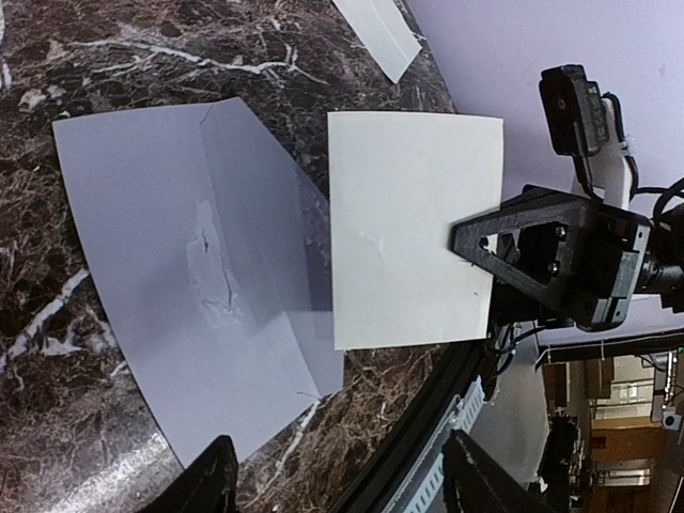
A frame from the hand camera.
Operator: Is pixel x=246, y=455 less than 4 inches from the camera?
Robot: no
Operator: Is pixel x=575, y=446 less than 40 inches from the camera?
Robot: no
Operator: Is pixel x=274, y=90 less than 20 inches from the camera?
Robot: yes
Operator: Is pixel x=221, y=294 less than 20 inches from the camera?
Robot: yes
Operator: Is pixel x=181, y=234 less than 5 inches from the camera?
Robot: no
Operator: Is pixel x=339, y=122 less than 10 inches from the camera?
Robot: yes
